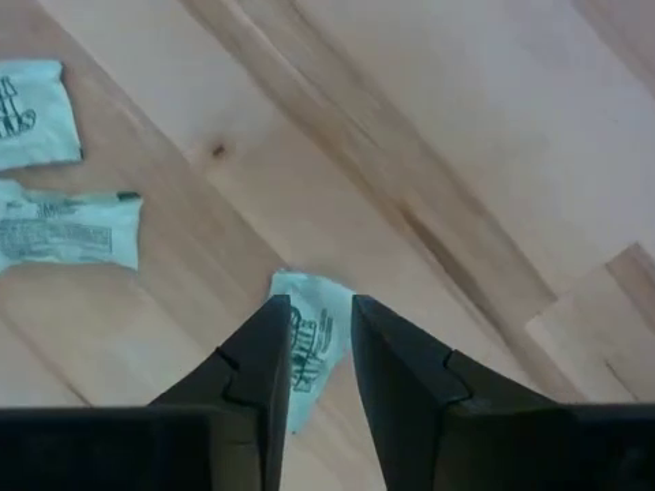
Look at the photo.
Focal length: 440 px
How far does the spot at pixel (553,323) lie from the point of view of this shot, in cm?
15.1 cm.
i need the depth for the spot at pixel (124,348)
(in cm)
15.4 cm.
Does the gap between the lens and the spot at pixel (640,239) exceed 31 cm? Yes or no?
No.
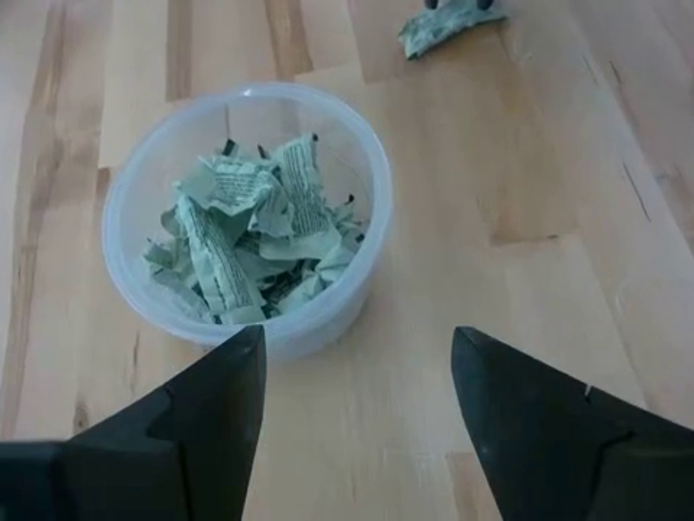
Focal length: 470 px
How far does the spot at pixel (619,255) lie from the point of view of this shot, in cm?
23.3 cm.
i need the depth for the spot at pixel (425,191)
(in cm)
25.7 cm.
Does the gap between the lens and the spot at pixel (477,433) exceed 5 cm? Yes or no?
Yes.
